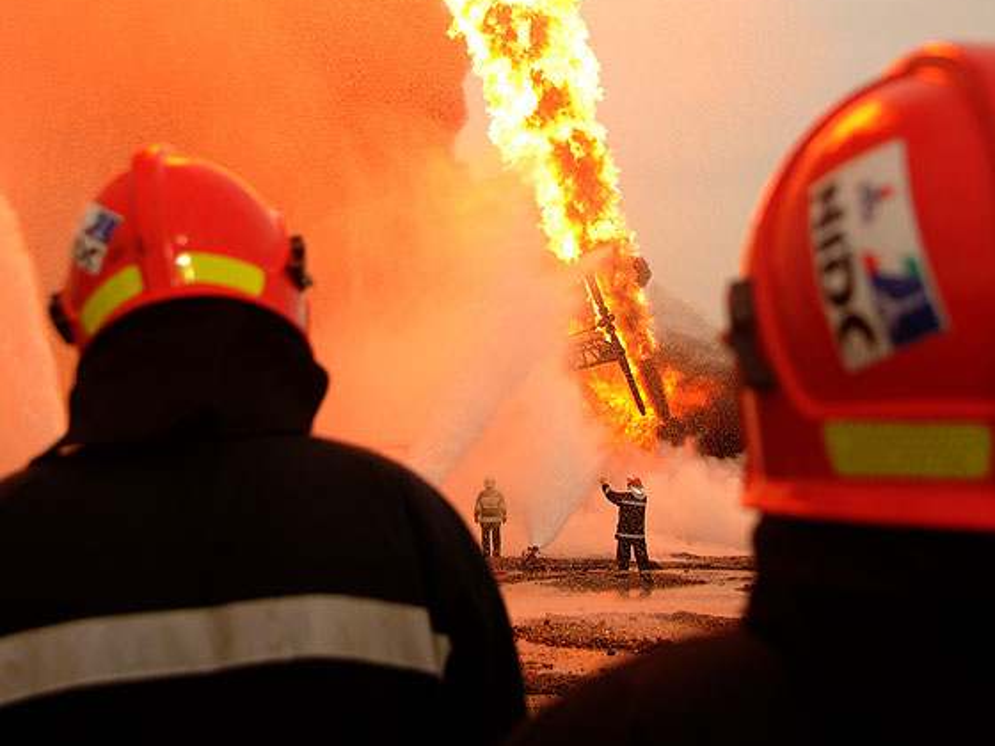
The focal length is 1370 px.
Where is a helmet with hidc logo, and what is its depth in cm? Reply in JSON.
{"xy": [969, 313], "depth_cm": 74.4}
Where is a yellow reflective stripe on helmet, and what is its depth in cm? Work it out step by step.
Position in the image: (908, 450)
Edge pixels: (825, 446), (990, 452)
Apparent size = sqrt((990 - 825)^2 + (452 - 446)^2) = 165 px
Physical size ≈ 9.2 cm
Depth = focal length * physical size / apparent size = 1370 * 9.2 / 165 = 76.4 cm
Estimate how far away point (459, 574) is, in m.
1.110
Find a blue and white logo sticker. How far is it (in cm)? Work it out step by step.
Position in the image: (871, 258)
Edge pixels: (860, 155), (883, 357)
Apparent size = sqrt((883 - 860)^2 + (357 - 155)^2) = 203 px
Physical size ≈ 11.5 cm
Depth = focal length * physical size / apparent size = 1370 * 11.5 / 203 = 77.6 cm
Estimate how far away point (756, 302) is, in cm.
83.9
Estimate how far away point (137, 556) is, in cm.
100.8
